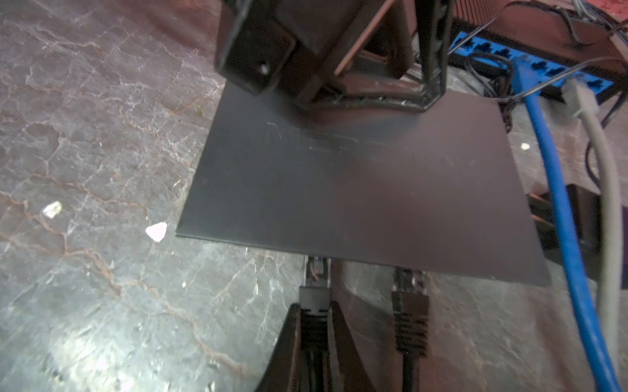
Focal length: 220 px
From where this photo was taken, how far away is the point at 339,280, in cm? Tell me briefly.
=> The estimated depth of the point at 339,280 from the camera is 10.9 centimetres.
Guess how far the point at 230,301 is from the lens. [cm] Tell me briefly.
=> The distance between the lens and the point at 230,301 is 10.0 centimetres.
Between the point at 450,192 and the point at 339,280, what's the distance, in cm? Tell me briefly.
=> Taking depth into account, the point at 450,192 and the point at 339,280 are 6.8 centimetres apart.
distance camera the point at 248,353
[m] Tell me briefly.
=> Along the camera's viewing axis, the point at 248,353 is 0.093 metres out.
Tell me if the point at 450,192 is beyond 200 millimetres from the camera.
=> nope
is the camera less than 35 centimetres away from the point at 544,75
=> yep
